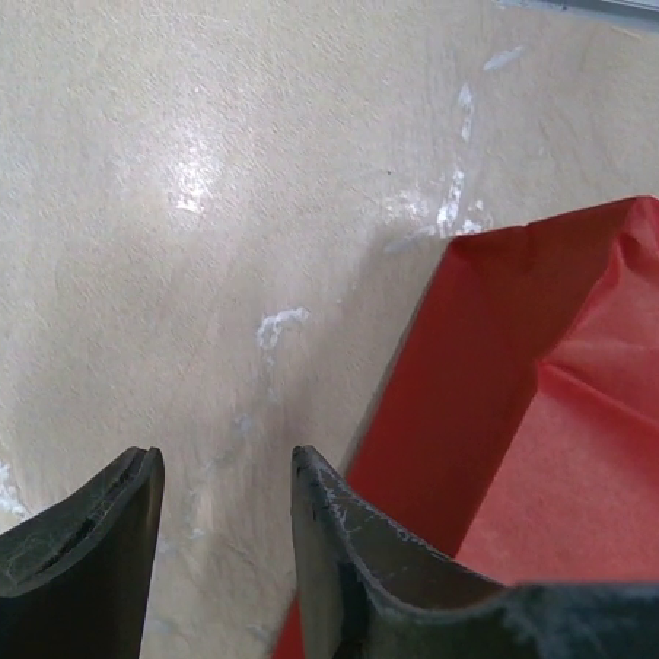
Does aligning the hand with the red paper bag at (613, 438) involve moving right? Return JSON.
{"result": true}

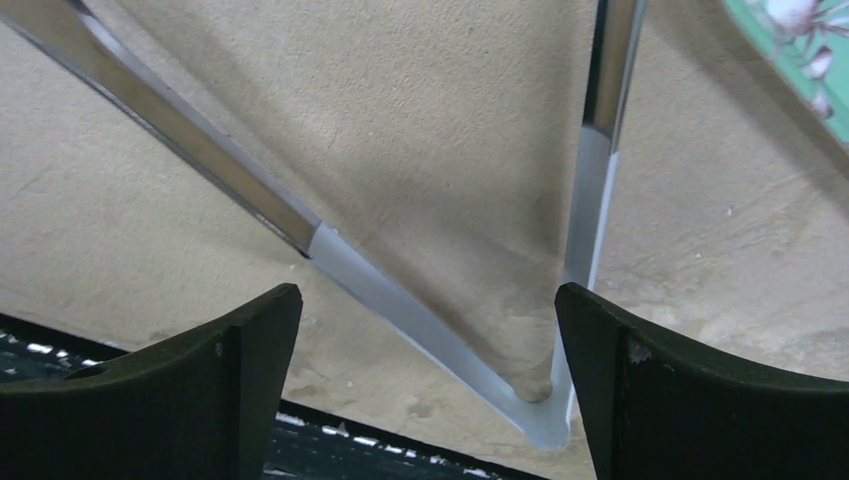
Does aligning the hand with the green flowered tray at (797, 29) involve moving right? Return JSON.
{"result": true}

